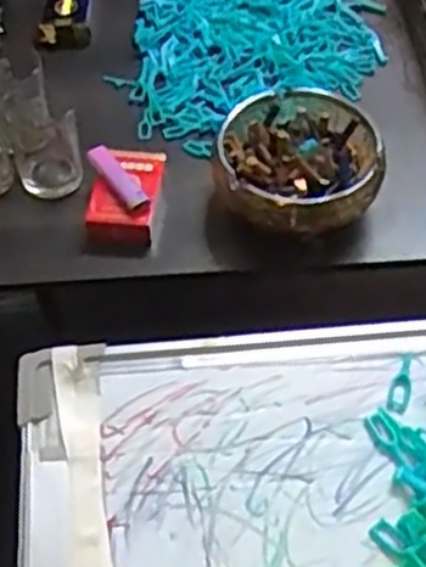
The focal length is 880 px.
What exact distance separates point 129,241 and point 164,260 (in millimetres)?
35

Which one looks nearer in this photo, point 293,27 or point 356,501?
point 356,501

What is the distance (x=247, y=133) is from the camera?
76.0 centimetres

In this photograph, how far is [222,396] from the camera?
51.2 centimetres

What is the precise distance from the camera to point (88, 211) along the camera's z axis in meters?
0.744

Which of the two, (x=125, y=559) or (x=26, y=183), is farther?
(x=26, y=183)

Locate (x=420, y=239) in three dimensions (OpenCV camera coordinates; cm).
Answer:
(17.4, -3.7, 74.5)

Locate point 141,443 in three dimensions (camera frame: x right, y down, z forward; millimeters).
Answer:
(-40, 90, 493)

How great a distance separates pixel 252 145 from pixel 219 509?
0.373 metres

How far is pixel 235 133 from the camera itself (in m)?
0.756

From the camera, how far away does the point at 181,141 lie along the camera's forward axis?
829 millimetres

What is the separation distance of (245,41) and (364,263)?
283 mm

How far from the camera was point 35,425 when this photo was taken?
49.2cm

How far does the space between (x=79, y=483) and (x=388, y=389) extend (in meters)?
0.188

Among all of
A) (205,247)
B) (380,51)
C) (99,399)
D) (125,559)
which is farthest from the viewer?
(380,51)

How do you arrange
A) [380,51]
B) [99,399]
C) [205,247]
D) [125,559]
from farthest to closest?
[380,51] > [205,247] > [99,399] > [125,559]

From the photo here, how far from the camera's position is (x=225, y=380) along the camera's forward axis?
1.705ft

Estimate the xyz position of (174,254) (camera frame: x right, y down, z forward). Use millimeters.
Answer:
(-33, -25, 755)

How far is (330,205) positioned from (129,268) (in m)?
0.176

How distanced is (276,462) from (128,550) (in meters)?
0.095

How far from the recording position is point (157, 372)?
1.708ft

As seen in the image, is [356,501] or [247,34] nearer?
[356,501]

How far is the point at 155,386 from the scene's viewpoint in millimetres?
515
